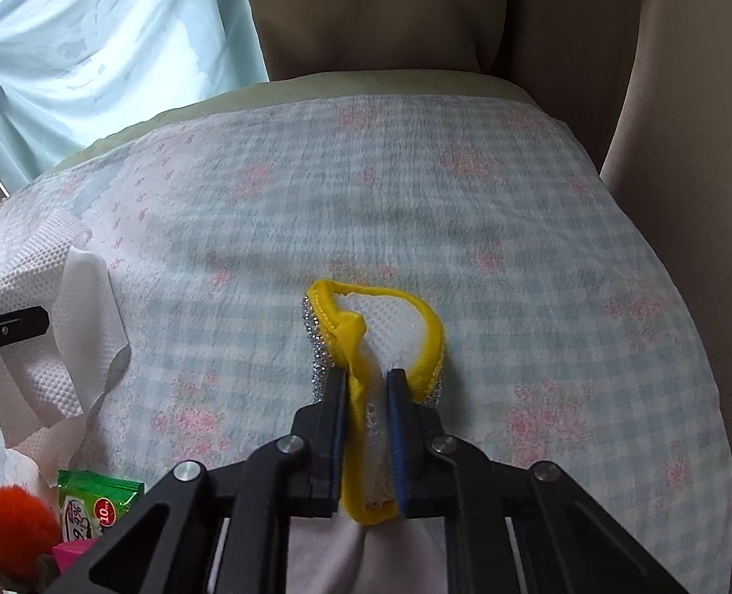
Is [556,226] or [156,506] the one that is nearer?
[156,506]

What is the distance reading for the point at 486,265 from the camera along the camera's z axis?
183 millimetres

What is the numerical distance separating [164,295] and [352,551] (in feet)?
0.629

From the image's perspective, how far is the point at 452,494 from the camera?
2.50 inches

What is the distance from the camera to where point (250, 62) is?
0.566 m

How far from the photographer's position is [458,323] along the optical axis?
167 mm

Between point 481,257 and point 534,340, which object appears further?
point 481,257

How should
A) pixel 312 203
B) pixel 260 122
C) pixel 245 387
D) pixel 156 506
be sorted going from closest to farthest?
1. pixel 156 506
2. pixel 245 387
3. pixel 312 203
4. pixel 260 122

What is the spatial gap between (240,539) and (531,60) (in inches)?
21.87

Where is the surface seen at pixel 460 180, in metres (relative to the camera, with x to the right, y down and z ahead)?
(0.068, -0.084, 0.227)

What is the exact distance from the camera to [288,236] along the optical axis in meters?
0.214

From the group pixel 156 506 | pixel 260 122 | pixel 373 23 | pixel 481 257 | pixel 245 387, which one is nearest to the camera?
pixel 156 506

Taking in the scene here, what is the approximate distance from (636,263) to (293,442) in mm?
225

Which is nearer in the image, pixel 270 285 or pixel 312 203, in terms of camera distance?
pixel 270 285

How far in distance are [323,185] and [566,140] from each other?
0.749 feet

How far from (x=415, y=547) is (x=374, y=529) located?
19 millimetres

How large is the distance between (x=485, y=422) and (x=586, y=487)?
62 millimetres

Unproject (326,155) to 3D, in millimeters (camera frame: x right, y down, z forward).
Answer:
(-33, -119, 263)

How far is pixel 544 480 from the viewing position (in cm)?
6.2

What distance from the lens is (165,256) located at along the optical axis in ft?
0.724

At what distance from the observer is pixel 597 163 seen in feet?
1.409

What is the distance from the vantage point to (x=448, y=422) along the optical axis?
14.0 cm

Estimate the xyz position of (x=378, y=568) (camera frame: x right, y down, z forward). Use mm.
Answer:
(5, 113, 105)
